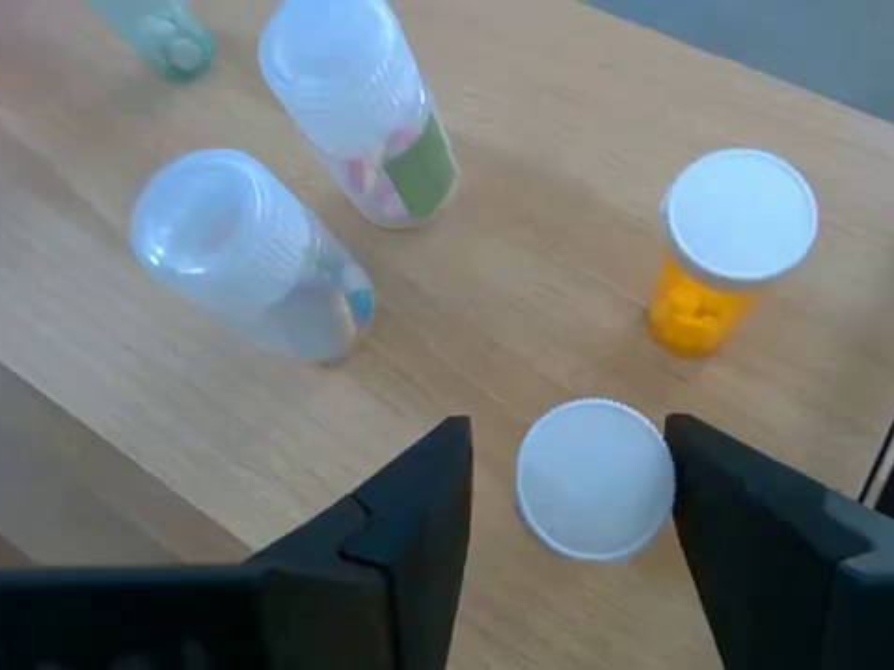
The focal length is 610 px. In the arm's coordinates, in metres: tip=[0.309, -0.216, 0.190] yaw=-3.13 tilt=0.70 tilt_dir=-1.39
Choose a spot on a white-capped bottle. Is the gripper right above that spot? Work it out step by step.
White-capped bottle: at (596, 477)
Going straight down, the gripper lands at: (579, 438)
Error right in the picture ≈ 0.003 m
Error up in the picture ≈ -0.008 m
Picture right, in the arm's axes = (cos(yaw), sin(yaw)) = (cos(-3.13), sin(-3.13)) = (-1.000, -0.012)
Picture up, in the arm's axes = (-sin(yaw), cos(yaw)) = (0.012, -1.000)
Move = error right * picture right + error up * picture up = 0.003 * (-1.000, -0.012) + (-0.008) * (0.012, -1.000) = (-0.003, 0.008) m
Target = tip + move = (0.309, -0.216) + (-0.003, 0.008) = (0.306, -0.208) m
Distance to move = sqrt((-0.003)^2 + 0.008^2) = 0.009 m
Lined up (within 0.02 m)? 0.009 < 0.02, so yes
